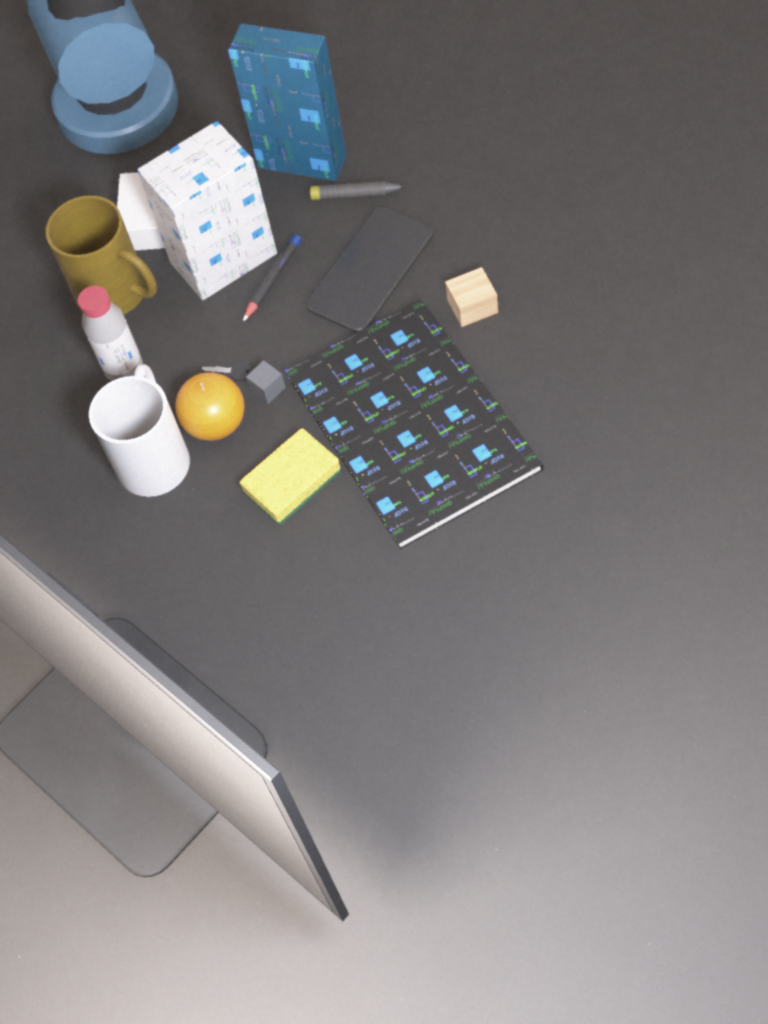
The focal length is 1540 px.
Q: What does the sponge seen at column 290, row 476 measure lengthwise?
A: 0.1 m.
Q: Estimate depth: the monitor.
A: 1.1 m.
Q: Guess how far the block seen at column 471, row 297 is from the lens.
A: 1.6 m.
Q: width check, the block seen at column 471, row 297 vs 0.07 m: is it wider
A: No.
